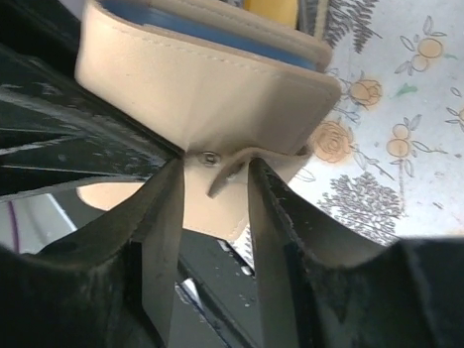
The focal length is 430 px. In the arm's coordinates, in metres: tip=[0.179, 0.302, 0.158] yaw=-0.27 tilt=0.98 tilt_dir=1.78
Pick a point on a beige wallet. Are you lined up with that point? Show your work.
Beige wallet: pixel (238, 105)
Going straight down, the gripper lands at: (216, 167)
Gap right in the picture: about 0.018 m
Gap up in the picture: about 0.022 m
Picture right, in the arm's axes = (cos(yaw), sin(yaw)) = (cos(-0.27), sin(-0.27)) = (0.964, -0.267)
Picture up, in the arm's axes = (-sin(yaw), cos(yaw)) = (0.267, 0.964)
Move = gap right * picture right + gap up * picture up = 0.018 * (0.964, -0.267) + 0.022 * (0.267, 0.964) = (0.023, 0.016) m
Goal = tip + move = (0.179, 0.302) + (0.023, 0.016) = (0.202, 0.318) m
Length of the move = sqrt(0.023^2 + 0.016^2) = 0.028 m
Lined up (within 0.02 m)? 0.028 >= 0.02, so no
